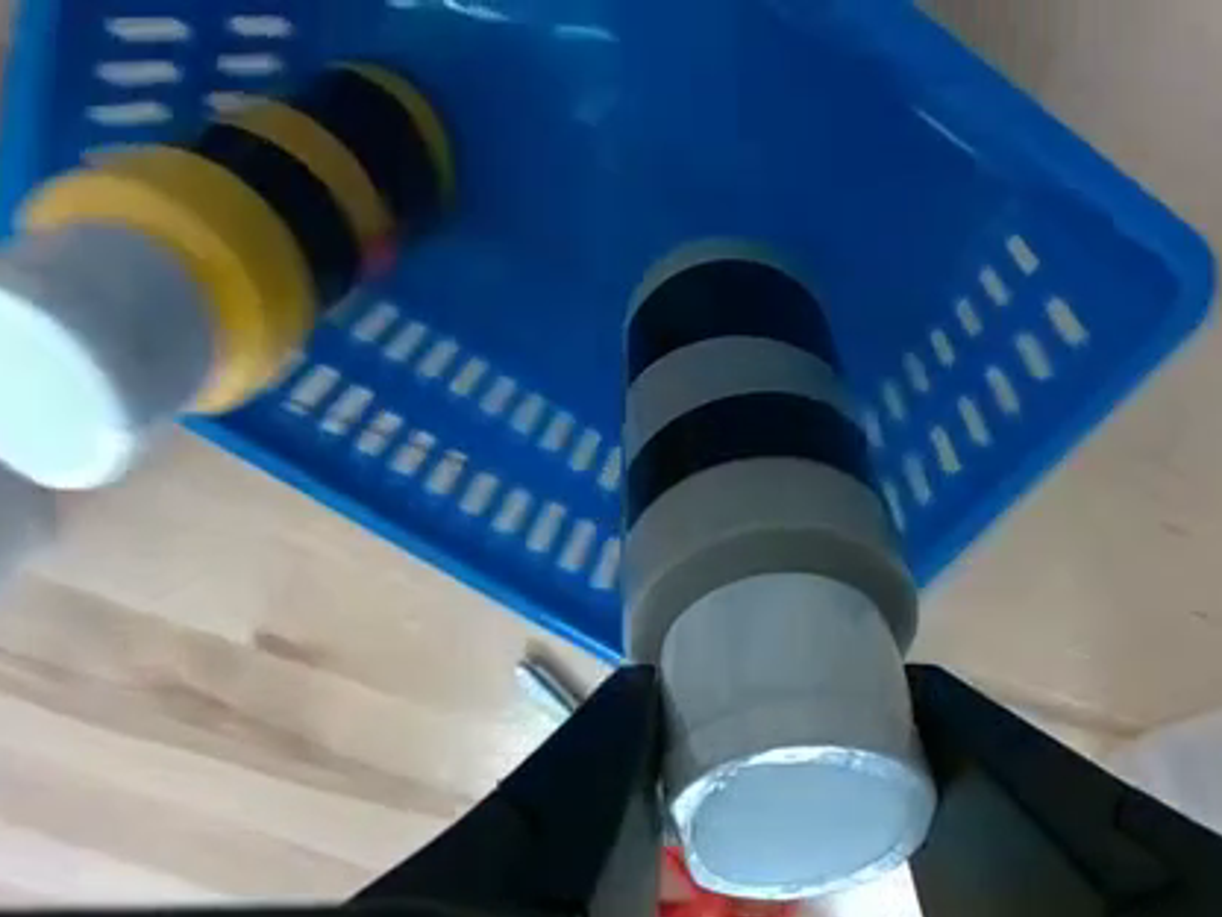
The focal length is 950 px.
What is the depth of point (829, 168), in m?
0.174
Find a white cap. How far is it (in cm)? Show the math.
Location: (48, 342)
Opposite edges: (11, 248), (107, 482)
Size in the image = √((107 - 11)² + (482 - 248)²) = 253 px
True size ≈ 2.7 cm
Distance = focal length · true size / size in the image = 950 · 2.7 / 253 = 10.1 cm
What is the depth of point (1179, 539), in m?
0.209
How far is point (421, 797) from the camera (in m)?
0.298
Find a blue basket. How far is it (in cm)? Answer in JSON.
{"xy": [785, 121], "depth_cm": 17.1}
